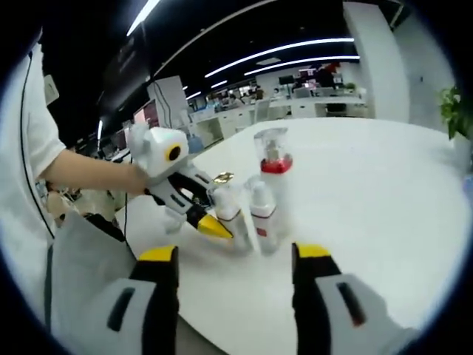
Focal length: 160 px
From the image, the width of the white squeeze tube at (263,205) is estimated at 3.0 centimeters.
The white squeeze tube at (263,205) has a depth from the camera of 17.7 centimeters.
